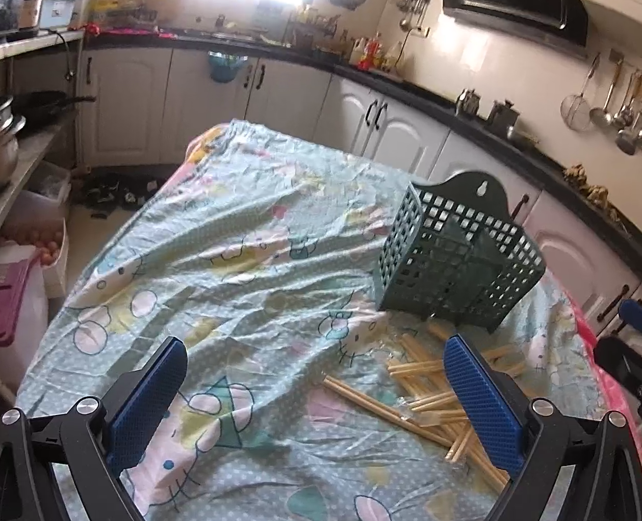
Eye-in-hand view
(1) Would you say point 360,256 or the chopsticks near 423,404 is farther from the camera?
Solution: point 360,256
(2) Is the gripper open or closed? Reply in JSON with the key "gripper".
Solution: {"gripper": "open"}
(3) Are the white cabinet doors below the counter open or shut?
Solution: The white cabinet doors are shut.
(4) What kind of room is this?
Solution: It is a kitchen.
